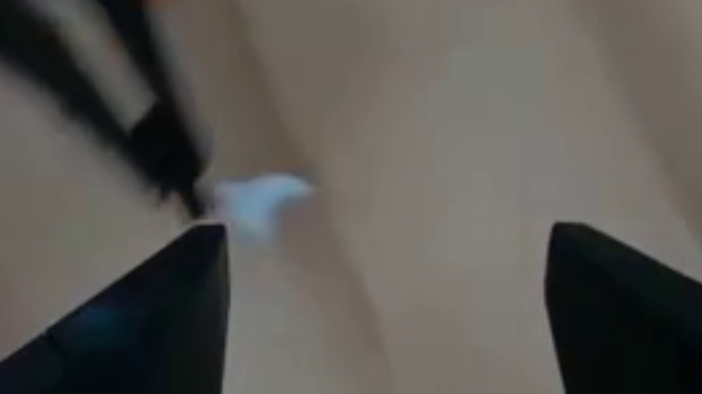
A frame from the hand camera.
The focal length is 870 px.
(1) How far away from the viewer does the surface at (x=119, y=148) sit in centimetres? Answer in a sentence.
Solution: I'd say 23.8 centimetres.
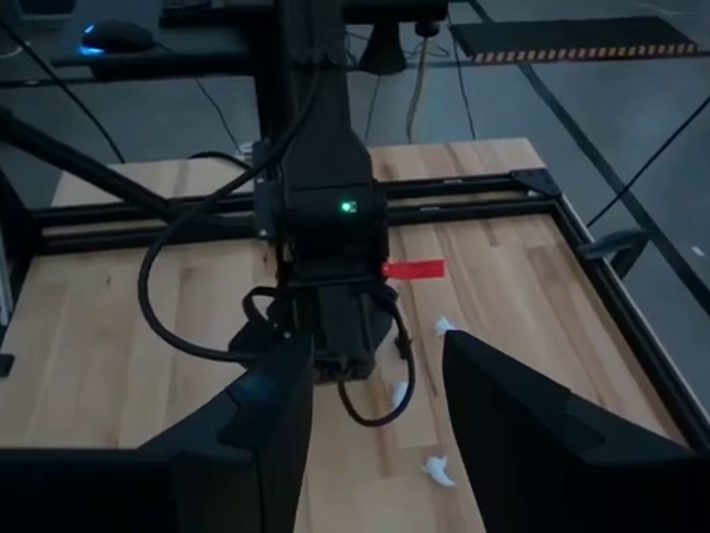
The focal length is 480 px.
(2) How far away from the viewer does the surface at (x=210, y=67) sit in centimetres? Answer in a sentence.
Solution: I'd say 87.4 centimetres.
